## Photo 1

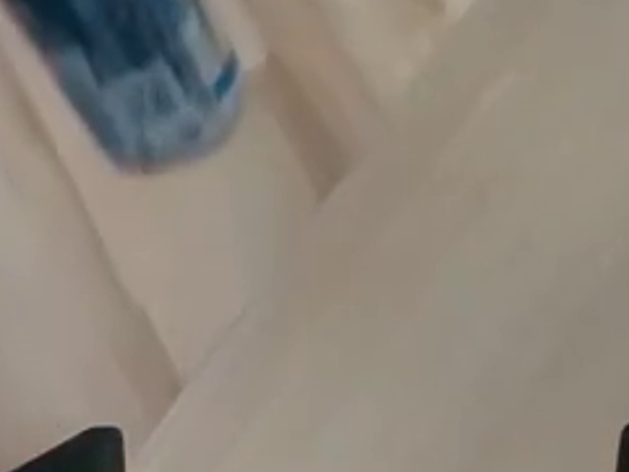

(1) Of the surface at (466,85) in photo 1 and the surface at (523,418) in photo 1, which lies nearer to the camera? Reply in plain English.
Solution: The surface at (523,418) in photo 1 is closer to the camera.
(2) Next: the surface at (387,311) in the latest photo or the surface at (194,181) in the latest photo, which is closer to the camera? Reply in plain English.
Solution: Pretty sure it's the surface at (387,311) in the latest photo.
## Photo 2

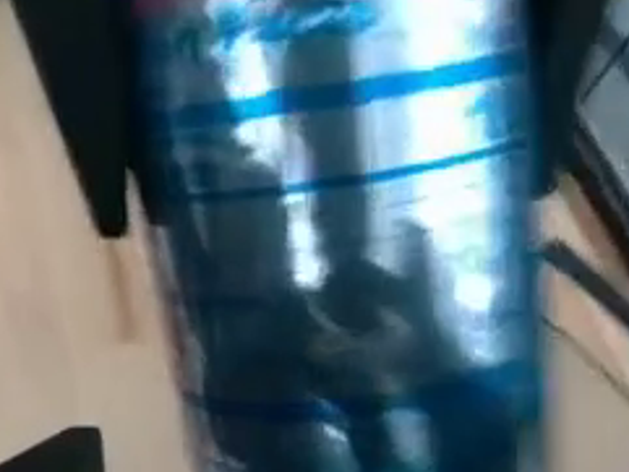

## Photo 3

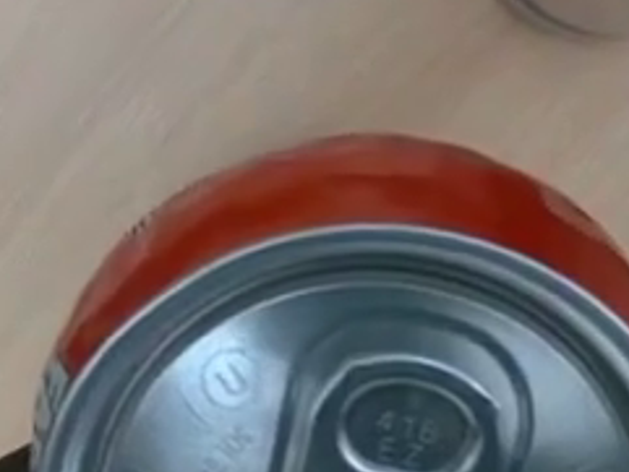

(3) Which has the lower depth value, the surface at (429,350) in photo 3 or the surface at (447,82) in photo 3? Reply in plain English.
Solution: Pretty sure it's the surface at (429,350) in photo 3.
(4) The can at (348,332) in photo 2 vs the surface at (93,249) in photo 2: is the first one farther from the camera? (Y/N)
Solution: N.
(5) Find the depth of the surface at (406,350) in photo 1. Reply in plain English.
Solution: Looks like 25.7 centimetres.
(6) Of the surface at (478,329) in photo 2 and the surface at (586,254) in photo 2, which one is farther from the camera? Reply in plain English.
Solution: The more distant is the surface at (586,254) in photo 2.
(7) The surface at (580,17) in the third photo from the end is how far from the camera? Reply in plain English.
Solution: That's 29.7 centimetres.
